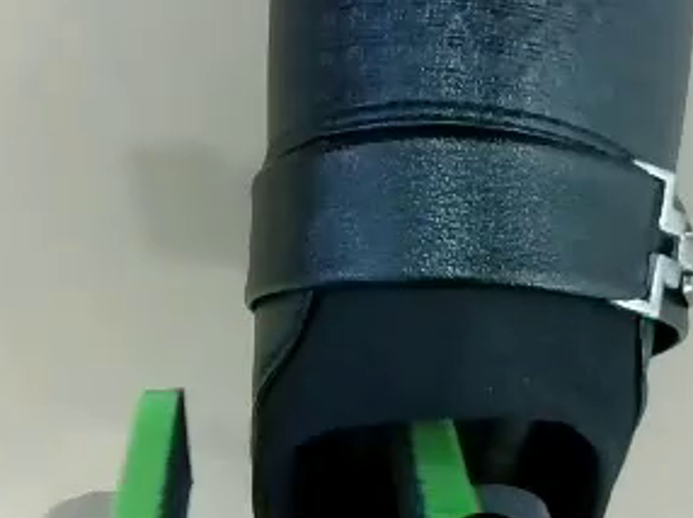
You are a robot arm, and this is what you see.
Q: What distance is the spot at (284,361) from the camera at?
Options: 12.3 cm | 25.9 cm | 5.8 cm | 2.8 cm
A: 12.3 cm
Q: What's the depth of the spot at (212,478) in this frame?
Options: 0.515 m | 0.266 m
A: 0.266 m
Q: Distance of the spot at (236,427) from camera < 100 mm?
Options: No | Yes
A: No
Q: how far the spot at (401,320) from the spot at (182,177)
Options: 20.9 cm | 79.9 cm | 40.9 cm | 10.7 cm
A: 10.7 cm
